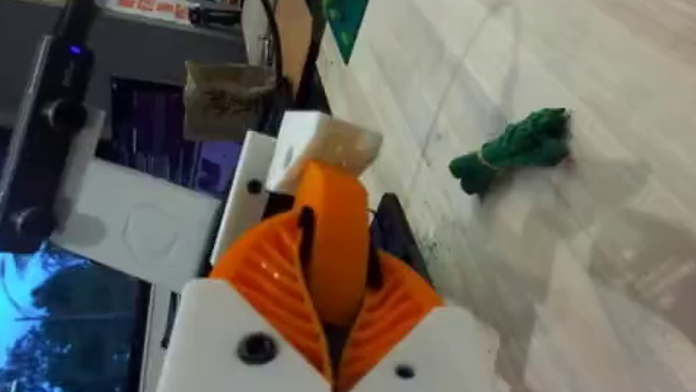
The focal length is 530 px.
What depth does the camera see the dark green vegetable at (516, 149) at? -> around 32.5 centimeters
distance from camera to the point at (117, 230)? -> around 29.8 centimeters
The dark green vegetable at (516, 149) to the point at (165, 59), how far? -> around 287.3 centimeters
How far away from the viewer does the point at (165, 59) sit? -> around 288.2 centimeters
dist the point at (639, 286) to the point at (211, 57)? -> around 297.9 centimeters
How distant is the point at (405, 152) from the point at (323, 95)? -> around 37.6 centimeters
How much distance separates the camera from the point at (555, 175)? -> around 32.5 centimeters
